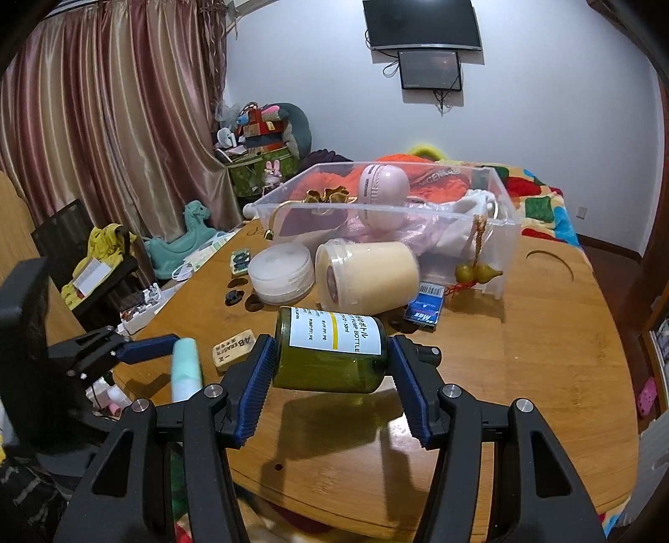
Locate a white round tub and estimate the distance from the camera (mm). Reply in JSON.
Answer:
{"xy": [283, 271], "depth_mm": 232}

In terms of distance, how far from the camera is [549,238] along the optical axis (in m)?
0.489

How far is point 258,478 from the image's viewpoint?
0.118 m

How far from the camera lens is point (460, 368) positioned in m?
0.158

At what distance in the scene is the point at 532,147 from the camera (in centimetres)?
116.2

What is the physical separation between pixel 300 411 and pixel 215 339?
0.110m

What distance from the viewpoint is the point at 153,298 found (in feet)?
2.304

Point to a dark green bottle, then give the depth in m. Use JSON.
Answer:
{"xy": [330, 355], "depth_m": 0.104}

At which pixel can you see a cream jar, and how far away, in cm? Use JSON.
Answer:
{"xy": [368, 275], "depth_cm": 17.0}

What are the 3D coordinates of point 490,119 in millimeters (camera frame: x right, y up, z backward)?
(1052, 1031, -1204)

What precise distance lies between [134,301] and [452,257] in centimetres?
87.7

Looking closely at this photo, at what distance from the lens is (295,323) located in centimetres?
10.8

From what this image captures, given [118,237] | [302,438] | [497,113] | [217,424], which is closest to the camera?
[217,424]

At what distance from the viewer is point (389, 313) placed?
0.696 ft

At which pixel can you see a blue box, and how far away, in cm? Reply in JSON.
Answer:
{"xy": [425, 313], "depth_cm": 19.5}

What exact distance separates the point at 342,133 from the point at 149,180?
4.735 ft

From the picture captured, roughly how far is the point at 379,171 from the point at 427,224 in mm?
63

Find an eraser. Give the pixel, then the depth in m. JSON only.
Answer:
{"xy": [233, 348], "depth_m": 0.192}

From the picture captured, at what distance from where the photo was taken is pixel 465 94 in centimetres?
117.9

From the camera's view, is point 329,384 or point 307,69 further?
point 307,69

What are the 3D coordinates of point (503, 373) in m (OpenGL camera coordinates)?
(0.124, -0.068, -0.145)

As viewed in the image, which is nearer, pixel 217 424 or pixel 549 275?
pixel 217 424

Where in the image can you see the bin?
(505, 216)
